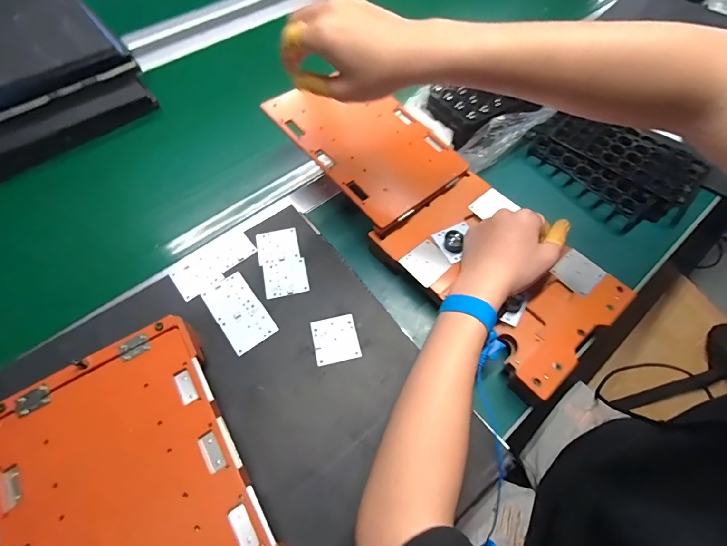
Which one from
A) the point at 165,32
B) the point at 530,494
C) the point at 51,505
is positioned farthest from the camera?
the point at 165,32

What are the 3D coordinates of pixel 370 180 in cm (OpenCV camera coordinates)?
(0.8, -11.0, 42.5)

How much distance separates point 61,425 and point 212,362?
120 millimetres

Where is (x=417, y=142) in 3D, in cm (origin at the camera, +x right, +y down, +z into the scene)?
(7.0, -17.0, 46.5)

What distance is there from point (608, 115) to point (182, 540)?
1.504 ft

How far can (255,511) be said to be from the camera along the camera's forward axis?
0.877ft

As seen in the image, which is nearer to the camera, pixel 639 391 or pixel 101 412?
pixel 101 412

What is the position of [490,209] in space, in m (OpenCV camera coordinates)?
(0.156, -0.077, 0.438)

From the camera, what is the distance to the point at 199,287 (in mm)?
393

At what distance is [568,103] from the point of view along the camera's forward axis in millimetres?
291

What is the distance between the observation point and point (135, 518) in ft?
0.859

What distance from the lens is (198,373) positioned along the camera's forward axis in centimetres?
31.5

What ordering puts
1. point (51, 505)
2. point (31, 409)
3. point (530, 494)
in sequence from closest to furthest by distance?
point (51, 505) → point (31, 409) → point (530, 494)

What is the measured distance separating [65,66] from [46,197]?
0.676ft

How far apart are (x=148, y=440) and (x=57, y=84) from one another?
54.5 cm

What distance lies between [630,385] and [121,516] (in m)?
0.877

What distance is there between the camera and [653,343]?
765mm

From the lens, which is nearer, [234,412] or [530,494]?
[234,412]

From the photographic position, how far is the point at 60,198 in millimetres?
597

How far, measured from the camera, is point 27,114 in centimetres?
52.6

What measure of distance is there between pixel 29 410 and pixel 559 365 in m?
0.470

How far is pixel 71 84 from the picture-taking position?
0.531 m

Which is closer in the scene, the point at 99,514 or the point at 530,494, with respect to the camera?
the point at 99,514
